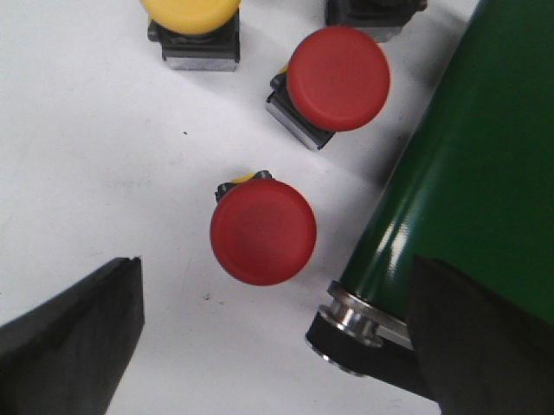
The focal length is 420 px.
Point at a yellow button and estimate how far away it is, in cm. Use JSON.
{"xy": [182, 16], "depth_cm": 15.2}
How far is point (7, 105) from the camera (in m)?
0.213
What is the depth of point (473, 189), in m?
0.169
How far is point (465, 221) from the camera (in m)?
0.168
